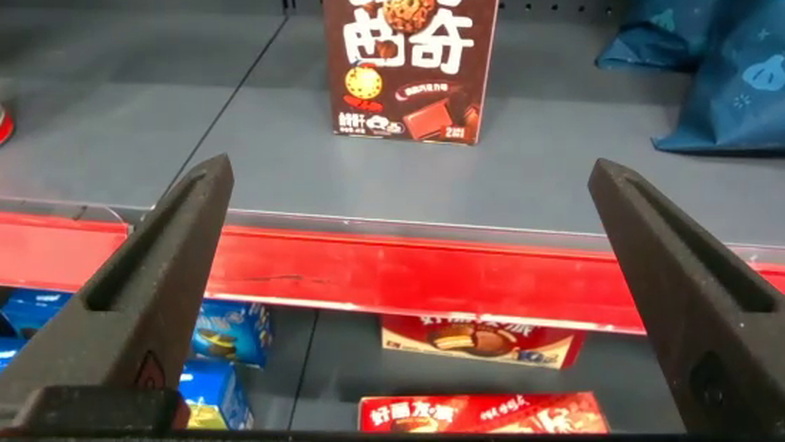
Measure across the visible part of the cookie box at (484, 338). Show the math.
Actual span ≈ 26.5 cm
Endpoints: (382, 327), (578, 350)
Span in pixels = √((578 − 382)² + (350 − 327)²) = 197 px
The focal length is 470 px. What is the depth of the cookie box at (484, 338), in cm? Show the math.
Depth = focal length × actual span ÷ span in pixels = 470 × 26.5 ÷ 197 = 63.2 cm
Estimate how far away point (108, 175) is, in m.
0.274
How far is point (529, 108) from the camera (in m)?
0.336
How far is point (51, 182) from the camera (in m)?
0.270
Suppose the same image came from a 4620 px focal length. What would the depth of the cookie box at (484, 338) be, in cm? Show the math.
Depth = focal length × actual span ÷ span in pixels = 4620 × 26.5 ÷ 197 = 621.5 cm
